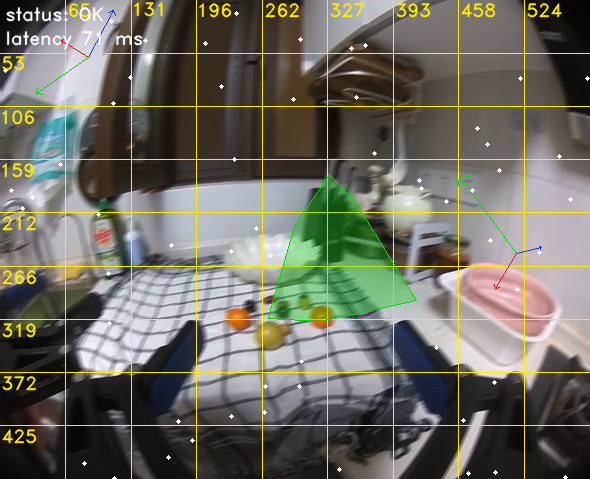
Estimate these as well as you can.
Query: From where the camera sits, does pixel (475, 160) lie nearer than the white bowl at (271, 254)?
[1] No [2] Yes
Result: 2
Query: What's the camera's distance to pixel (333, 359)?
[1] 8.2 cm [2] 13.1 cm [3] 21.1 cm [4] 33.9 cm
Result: 4
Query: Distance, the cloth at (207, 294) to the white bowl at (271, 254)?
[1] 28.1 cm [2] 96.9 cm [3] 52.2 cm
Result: 1
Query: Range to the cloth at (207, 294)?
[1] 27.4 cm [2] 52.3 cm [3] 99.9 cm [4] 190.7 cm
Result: 2
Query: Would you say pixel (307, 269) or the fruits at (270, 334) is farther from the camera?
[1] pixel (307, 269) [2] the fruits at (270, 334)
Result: 1
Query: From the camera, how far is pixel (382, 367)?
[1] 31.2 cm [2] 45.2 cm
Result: 1
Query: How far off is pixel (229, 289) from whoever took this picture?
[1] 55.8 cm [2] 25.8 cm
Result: 1
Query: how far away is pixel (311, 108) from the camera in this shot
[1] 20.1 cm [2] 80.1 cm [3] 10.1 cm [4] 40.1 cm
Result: 2
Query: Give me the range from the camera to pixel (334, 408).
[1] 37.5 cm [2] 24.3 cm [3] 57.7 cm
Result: 2
